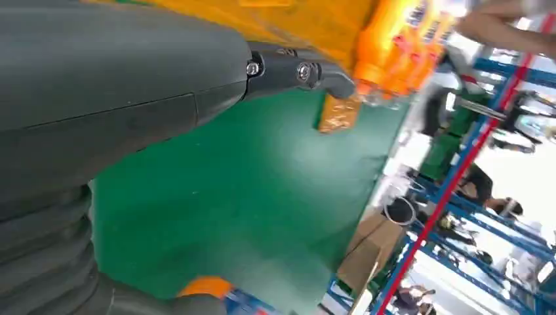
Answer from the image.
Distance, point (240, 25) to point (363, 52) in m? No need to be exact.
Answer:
They're about 0.23 meters apart.
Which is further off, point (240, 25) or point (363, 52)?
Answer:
Point (363, 52) is farther.
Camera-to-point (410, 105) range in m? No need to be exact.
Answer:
0.80 meters, roughly.
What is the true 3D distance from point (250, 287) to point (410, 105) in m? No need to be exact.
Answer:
About 0.64 meters.
